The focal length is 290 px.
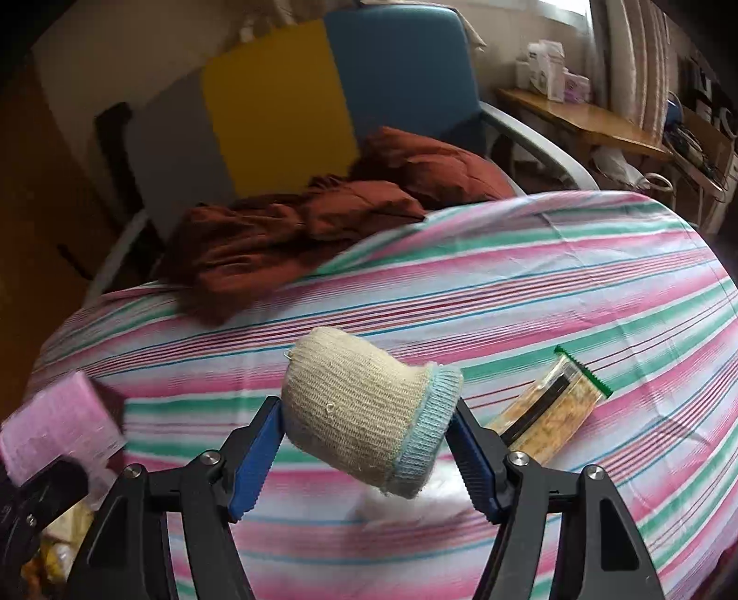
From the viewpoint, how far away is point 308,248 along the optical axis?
0.978ft

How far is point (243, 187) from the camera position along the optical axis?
0.761 m

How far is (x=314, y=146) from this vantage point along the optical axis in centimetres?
70.4

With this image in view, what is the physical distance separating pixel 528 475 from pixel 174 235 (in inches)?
18.02

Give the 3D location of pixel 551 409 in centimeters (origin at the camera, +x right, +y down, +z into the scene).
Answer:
(12.6, 7.2, 15.8)

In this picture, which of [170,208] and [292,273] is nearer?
[292,273]

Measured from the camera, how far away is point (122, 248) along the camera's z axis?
64.6cm

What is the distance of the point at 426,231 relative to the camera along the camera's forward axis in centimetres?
30.3

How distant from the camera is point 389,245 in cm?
30.3

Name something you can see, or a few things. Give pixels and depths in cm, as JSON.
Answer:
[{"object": "cracker packet", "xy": [552, 408], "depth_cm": 15.8}, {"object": "rolled cream sock", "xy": [365, 408], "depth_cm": 9.7}]

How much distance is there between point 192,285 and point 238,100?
61.3 cm

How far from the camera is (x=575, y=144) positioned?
53.0 cm

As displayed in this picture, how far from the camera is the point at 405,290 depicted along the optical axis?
0.882ft

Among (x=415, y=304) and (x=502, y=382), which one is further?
(x=415, y=304)

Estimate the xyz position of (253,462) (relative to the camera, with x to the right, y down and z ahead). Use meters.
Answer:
(-0.038, 0.053, 0.078)

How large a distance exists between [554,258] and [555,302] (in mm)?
62

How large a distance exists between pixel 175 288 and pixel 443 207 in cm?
42.5

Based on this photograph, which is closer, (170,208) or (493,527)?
(493,527)
